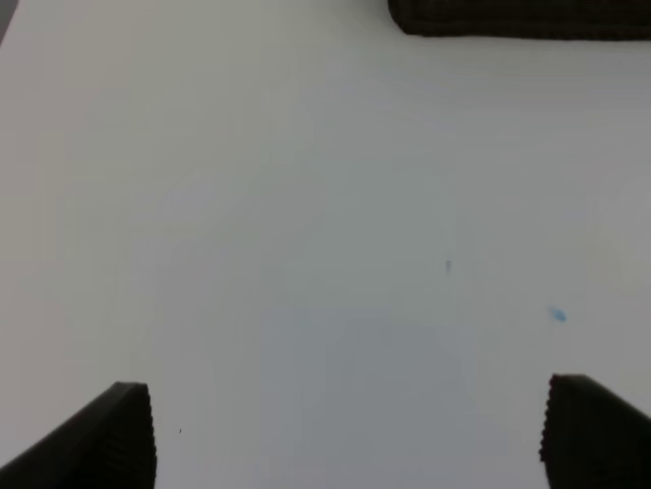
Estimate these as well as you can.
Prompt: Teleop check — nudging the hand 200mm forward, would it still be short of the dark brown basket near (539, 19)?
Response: yes

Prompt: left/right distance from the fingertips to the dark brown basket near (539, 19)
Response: 158mm right

